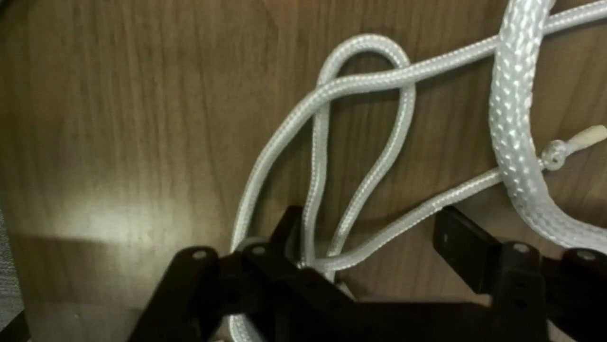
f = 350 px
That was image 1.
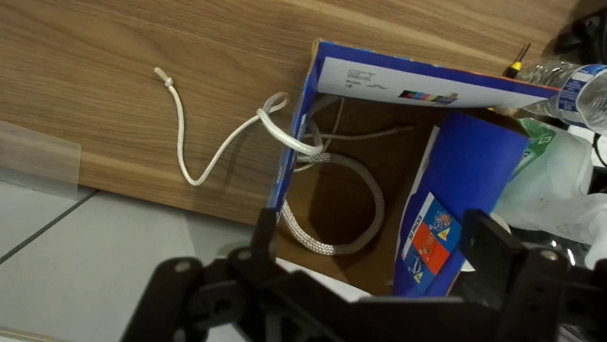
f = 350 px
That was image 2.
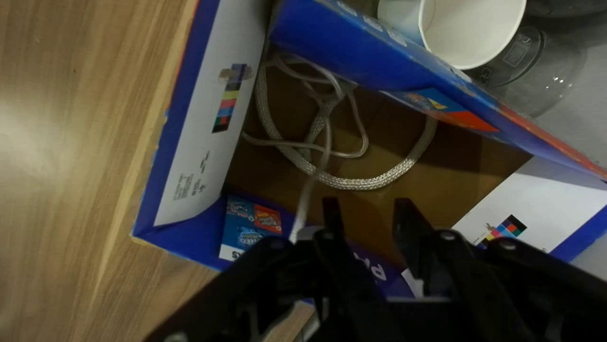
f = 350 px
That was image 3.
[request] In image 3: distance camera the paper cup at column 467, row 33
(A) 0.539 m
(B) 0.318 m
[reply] (B) 0.318 m
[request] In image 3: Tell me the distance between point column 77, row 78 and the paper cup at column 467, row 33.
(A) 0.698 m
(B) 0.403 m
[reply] (B) 0.403 m
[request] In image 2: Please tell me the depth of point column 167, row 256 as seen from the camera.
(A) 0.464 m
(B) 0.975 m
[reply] (A) 0.464 m
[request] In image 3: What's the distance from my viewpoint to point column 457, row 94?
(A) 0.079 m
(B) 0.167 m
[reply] (B) 0.167 m
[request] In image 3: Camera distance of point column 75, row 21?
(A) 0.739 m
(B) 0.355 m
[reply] (B) 0.355 m
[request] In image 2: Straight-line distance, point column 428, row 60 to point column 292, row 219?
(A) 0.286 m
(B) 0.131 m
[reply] (A) 0.286 m
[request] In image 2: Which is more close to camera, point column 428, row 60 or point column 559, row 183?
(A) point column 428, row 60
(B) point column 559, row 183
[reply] (B) point column 559, row 183
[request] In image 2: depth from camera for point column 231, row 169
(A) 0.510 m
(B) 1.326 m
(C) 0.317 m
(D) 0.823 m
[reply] (A) 0.510 m
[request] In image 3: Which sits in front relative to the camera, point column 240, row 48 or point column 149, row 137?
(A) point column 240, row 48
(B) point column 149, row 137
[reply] (A) point column 240, row 48
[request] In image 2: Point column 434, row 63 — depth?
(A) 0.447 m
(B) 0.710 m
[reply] (A) 0.447 m
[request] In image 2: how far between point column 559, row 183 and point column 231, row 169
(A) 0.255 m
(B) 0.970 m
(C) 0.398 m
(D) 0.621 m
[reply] (C) 0.398 m
